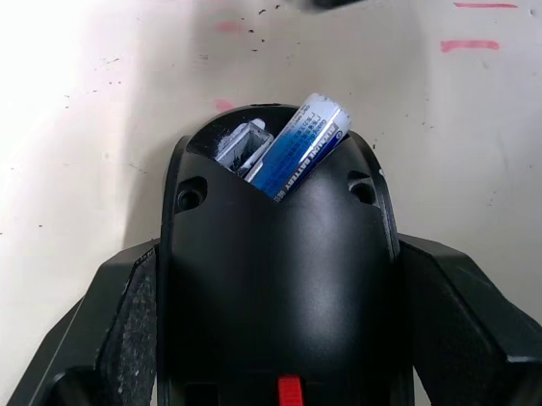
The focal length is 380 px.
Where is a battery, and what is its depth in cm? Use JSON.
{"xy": [319, 125], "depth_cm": 9.3}
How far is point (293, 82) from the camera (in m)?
0.128
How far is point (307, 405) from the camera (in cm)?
7.2
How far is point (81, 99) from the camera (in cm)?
12.6
